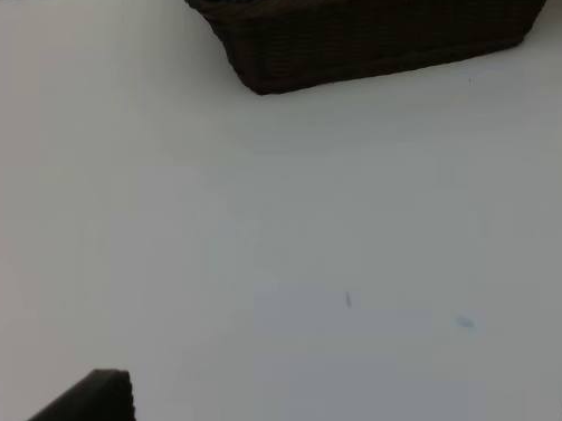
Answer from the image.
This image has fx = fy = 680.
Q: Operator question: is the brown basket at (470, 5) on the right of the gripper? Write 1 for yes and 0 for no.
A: 1
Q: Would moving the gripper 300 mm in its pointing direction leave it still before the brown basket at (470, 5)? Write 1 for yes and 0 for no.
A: 1
